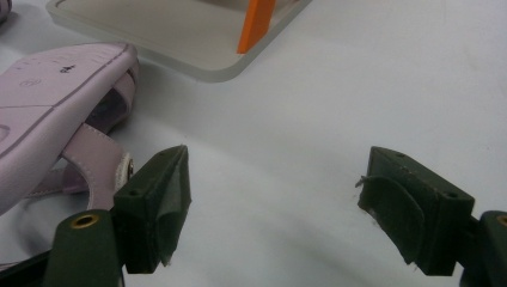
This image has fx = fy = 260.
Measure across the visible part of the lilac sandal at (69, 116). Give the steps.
True span ≈ 8.6 cm
Opposite edges: (69, 47), (69, 191)
Apparent span = 191 - 47 = 144 px
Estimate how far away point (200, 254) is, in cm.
13.1
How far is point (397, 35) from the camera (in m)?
0.24
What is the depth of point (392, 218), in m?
0.08
